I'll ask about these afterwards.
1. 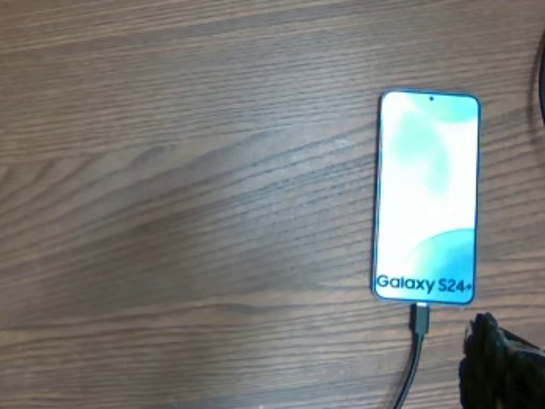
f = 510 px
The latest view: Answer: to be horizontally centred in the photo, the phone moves left.
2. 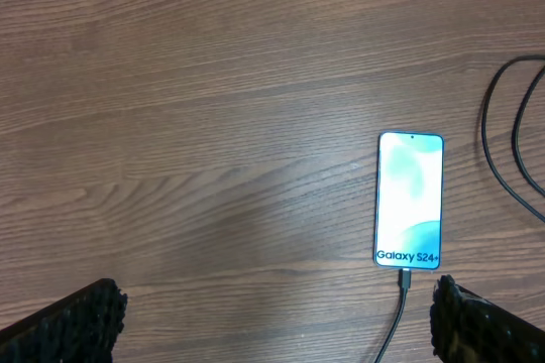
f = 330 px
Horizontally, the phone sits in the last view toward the right.
